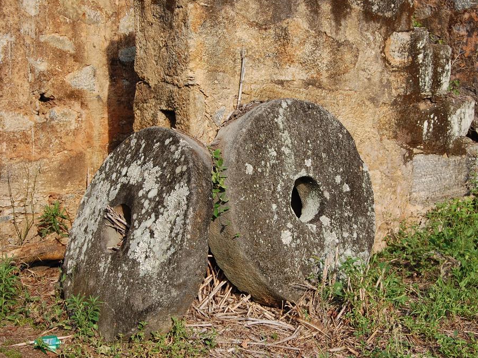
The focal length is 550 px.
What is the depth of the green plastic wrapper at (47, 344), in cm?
266.6
